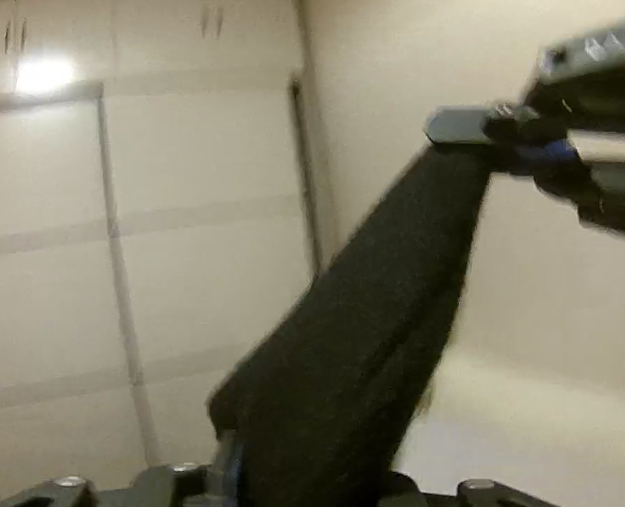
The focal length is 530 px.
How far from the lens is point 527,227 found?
1.432m

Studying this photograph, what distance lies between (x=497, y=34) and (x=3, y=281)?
182.3cm

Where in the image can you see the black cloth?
(361,354)

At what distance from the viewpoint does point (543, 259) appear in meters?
1.398

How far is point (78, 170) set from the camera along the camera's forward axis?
1811 mm

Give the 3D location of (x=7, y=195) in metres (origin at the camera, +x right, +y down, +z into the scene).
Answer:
(-1.120, -0.248, 1.710)

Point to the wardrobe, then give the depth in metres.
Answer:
(120, 262), 1.866 metres

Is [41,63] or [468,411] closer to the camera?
[468,411]

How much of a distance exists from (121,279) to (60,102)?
2.395 feet

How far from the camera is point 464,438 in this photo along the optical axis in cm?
119.8

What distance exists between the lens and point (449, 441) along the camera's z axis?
1201 millimetres

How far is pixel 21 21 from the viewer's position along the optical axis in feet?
5.585

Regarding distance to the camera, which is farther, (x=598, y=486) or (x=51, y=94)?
(x=51, y=94)

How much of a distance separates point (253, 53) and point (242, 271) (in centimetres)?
90.1

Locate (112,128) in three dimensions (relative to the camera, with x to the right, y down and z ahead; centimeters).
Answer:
(-74.4, -49.0, 185.2)

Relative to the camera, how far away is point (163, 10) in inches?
75.43

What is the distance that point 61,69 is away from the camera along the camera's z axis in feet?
5.810

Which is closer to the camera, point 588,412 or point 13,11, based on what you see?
point 588,412

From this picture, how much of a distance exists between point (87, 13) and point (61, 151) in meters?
0.586
